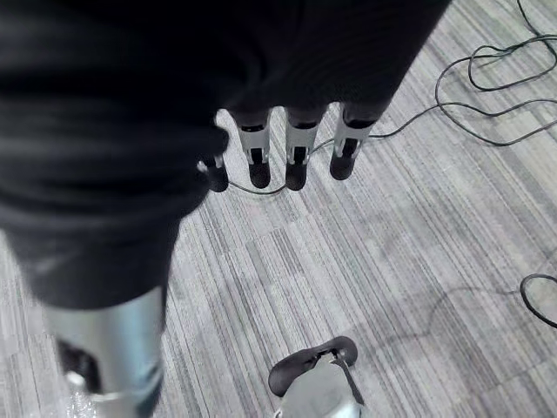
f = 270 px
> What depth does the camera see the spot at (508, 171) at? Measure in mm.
It's 621 millimeters away.
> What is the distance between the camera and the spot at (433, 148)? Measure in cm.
About 65.6 centimeters from the camera.
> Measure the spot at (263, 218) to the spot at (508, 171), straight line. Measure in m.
I get 0.571 meters.
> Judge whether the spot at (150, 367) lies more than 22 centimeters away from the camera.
Nope.
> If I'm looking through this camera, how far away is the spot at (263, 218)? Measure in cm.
Roughly 66.3 centimeters from the viewpoint.
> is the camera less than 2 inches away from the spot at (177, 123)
Nope.
